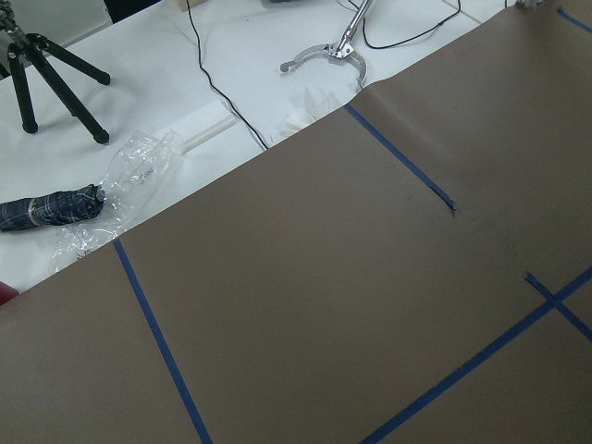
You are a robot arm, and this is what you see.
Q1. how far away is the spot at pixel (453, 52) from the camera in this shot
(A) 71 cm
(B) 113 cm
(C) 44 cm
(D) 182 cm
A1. A

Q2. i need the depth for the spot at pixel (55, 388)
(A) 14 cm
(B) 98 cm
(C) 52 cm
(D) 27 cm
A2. C

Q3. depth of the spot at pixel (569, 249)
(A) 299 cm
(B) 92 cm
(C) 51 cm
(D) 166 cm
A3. C

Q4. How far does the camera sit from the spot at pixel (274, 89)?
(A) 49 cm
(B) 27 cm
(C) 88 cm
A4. C

